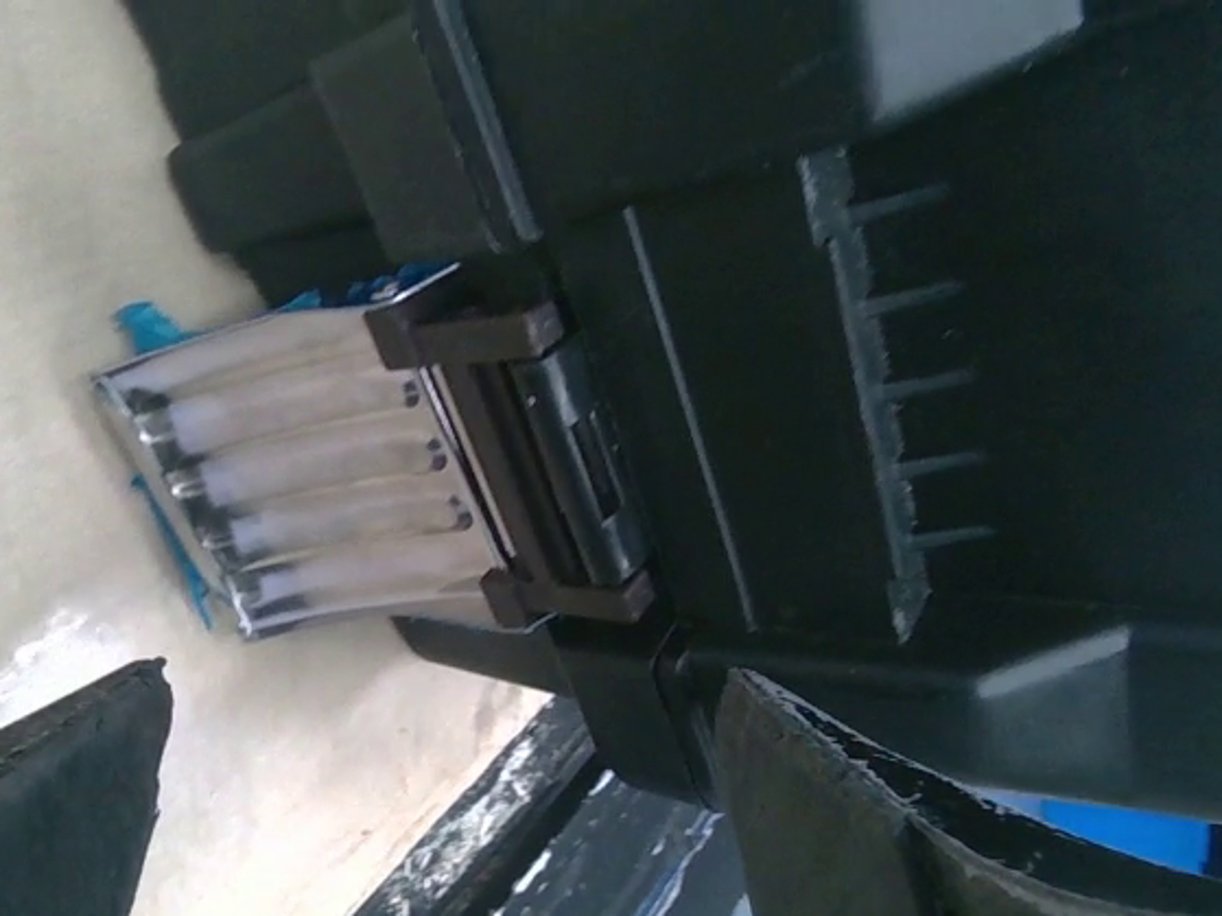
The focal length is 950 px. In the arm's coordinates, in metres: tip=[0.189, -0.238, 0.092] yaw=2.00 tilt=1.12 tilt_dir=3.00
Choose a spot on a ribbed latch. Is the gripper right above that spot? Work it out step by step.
Ribbed latch: pixel (309, 492)
Spot straight below the gripper: (150, 643)
Error right in the image ≈ 0.004 m
Error up in the image ≈ 0.031 m
Image right, in the arm's axes = (cos(yaw), sin(yaw)) = (cos(2.00), sin(2.00)) = (-0.416, 0.909)
Image up, in the arm's axes = (-sin(yaw), cos(yaw)) = (-0.909, -0.416)
Move = error right · image right + error up · image up = 0.004 · (-0.416, 0.909) + 0.031 · (-0.909, -0.416) = (-0.030, -0.009) m
Target = tip + move = (0.189, -0.238) + (-0.030, -0.009) = (0.159, -0.247) m
Distance to move = √((-0.030)² + (-0.009)²) = 0.031 m
Lined up (within 0.02 m)? 0.031 ≥ 0.02, so no
